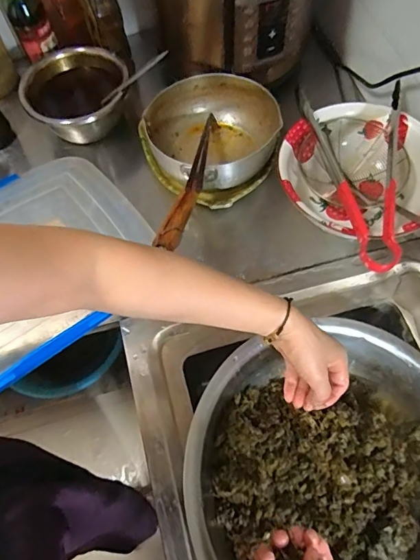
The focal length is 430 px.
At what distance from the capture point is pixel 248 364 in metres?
0.51

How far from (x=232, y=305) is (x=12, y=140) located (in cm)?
55.2

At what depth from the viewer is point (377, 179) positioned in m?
0.65

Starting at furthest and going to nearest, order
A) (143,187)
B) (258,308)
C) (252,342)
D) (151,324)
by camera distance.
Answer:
(143,187) → (151,324) → (252,342) → (258,308)

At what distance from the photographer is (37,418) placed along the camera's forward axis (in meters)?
1.25

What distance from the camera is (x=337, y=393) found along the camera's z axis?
18.39 inches

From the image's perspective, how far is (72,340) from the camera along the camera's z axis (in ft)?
1.81

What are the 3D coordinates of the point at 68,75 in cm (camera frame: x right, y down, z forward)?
(-24.0, -34.9, 72.8)

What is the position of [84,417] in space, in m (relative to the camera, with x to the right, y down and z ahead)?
(-0.373, 0.409, 1.273)

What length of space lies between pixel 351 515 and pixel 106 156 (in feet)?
2.13

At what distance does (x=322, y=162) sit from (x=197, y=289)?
0.39 meters

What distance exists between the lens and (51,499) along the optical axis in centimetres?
46.3

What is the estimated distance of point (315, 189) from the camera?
2.127ft

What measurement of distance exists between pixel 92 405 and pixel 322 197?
966 millimetres

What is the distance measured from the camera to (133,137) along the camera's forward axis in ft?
2.62

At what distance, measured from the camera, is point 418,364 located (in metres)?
0.53

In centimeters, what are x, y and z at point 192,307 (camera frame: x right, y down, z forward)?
(-1.6, 2.6, 39.4)

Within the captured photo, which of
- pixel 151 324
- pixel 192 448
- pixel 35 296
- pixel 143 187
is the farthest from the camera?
pixel 143 187

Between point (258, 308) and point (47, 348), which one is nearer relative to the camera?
point (258, 308)

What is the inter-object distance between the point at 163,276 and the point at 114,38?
56.9 centimetres

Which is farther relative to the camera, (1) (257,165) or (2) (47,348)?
(1) (257,165)

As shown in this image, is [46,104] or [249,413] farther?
[46,104]

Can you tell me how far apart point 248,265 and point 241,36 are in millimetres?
330
